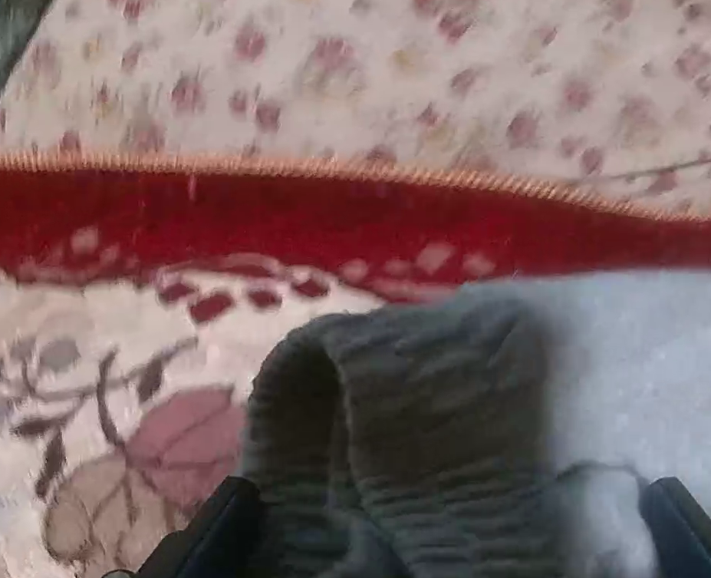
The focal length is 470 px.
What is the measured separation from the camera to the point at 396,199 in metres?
0.344

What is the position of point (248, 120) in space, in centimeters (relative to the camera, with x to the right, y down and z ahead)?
(-8.3, -12.5, 33.2)

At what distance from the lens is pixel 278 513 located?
0.326 feet

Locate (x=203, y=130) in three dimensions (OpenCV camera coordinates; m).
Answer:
(-0.118, -0.120, 0.331)

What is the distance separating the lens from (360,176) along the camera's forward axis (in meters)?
0.343

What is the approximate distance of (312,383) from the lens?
10.6 centimetres

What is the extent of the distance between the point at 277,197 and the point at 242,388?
0.160 m

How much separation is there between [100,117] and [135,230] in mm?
100

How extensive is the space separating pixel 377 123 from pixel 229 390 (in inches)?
8.57

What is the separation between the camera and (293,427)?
4.18 inches

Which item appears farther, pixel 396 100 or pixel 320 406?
pixel 396 100

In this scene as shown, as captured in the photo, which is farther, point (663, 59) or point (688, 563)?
point (663, 59)

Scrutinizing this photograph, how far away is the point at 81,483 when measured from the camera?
0.179m

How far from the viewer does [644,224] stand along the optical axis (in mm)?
355

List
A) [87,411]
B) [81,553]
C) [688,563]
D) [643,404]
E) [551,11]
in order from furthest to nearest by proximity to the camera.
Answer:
[551,11], [87,411], [81,553], [643,404], [688,563]

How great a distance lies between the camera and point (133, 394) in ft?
0.721

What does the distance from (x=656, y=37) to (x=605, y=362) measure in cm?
40.7

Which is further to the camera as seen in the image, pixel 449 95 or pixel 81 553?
pixel 449 95

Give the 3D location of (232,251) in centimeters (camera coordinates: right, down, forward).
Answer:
(-8.8, -2.8, 32.8)

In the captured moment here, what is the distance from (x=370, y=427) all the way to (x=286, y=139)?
287mm

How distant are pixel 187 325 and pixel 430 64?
24.8cm

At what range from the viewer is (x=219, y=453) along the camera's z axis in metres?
0.199

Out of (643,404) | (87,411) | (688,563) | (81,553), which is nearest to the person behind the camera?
(688,563)
